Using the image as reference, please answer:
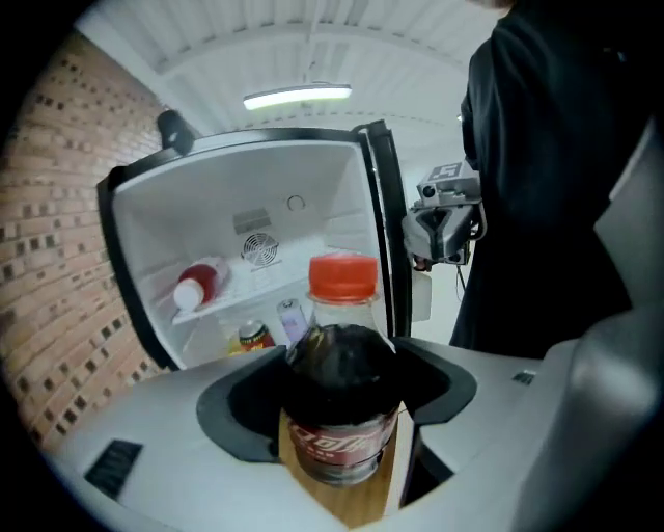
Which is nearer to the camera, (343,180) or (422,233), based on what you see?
(422,233)

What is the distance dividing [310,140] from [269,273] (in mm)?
322

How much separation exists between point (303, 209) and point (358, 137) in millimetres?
243

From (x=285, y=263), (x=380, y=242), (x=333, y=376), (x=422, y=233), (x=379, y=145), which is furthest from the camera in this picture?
(x=285, y=263)

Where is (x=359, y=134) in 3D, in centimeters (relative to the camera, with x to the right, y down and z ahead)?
(4.5, -22.4, 22.0)

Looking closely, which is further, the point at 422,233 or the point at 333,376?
the point at 422,233

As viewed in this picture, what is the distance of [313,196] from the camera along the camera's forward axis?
42.0cm

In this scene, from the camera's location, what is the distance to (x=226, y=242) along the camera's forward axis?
1.132 feet

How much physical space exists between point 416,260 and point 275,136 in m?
0.264

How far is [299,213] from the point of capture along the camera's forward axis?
0.418m

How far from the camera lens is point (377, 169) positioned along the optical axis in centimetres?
24.6

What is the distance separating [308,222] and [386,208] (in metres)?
0.239

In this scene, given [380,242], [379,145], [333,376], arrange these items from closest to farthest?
1. [333,376]
2. [379,145]
3. [380,242]

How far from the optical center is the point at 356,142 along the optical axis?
0.740ft

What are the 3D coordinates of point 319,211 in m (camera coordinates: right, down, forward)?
(-0.042, -0.157, 0.439)

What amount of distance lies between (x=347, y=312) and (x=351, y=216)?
0.286 meters

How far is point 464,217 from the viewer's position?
0.466 ft

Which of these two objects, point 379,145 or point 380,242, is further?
point 380,242

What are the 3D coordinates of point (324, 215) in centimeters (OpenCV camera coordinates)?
(-2.6, -14.0, 42.8)

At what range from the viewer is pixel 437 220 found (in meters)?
0.186

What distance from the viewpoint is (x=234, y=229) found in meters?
0.348

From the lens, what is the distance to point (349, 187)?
30.2 cm

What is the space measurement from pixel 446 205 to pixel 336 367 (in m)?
0.231
